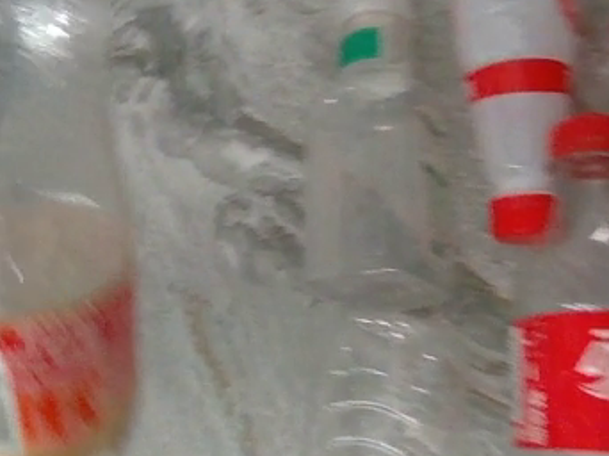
**Question:** A sideways reach starts at the green-marked cap @ (373, 43) and ends at the blurred red-labelled bottle @ (20, 371). Which image direction is that, left or right?
**Answer:** Left

**Question:** Does a tool sliding straight from the green-marked cap @ (373, 43) to the blurred red-labelled bottle @ (20, 371) move toward the image's right edge?
**Answer:** No

**Question:** In pixel coordinates with the origin at the top-left and y increasing downward, which has the larger y value: the blurred red-labelled bottle @ (20, 371) or the green-marked cap @ (373, 43)?
**Answer:** The blurred red-labelled bottle

**Question:** Would the blurred red-labelled bottle @ (20, 371) take up more of the picture if it were relocated to the green-marked cap @ (373, 43)'s position?
**Answer:** No

**Question:** If someone wrongly assumed the blurred red-labelled bottle @ (20, 371) and the green-marked cap @ (373, 43) were equally far from the camera, would they underestimate or overestimate how big the blurred red-labelled bottle @ (20, 371) is compared with the green-marked cap @ (373, 43)?
**Answer:** Overestimate

